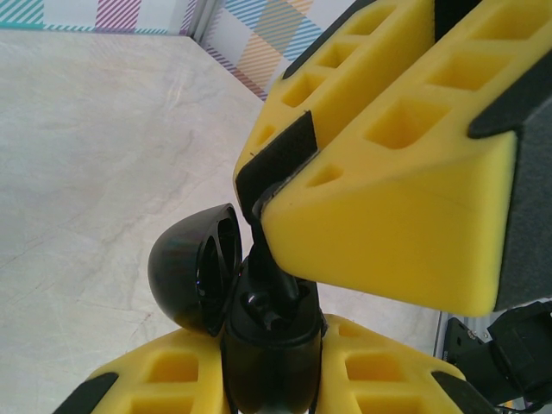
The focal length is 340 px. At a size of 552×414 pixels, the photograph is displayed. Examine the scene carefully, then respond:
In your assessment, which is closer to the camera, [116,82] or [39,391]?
[39,391]

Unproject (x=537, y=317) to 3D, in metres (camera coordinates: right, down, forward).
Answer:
(0.281, 0.116, 0.353)

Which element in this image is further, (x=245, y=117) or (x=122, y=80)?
(x=245, y=117)

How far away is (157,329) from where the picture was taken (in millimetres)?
289

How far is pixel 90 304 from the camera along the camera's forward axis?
0.904ft

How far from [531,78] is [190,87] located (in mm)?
605

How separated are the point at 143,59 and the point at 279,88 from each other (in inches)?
22.78

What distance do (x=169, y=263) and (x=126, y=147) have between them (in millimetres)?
392

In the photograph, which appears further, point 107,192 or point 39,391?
point 107,192

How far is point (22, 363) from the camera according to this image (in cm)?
23.0

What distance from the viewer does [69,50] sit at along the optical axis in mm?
487

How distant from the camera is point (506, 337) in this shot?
1.210 feet

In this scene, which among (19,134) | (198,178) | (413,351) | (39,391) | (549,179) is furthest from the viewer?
(198,178)

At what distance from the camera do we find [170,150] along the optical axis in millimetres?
452

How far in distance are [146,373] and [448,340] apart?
1.689ft

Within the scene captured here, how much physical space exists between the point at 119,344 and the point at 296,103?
26.1 centimetres

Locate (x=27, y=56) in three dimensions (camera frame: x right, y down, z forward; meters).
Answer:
(-0.316, -0.196, 0.434)

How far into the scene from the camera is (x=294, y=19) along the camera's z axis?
68.4 centimetres

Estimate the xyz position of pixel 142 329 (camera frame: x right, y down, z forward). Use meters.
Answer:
(-0.108, 0.102, 0.284)

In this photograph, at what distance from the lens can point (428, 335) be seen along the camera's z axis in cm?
46.6

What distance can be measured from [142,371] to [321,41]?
86 mm

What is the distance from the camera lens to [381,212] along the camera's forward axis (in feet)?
0.162

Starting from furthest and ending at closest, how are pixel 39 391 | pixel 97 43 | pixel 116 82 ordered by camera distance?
pixel 97 43
pixel 116 82
pixel 39 391
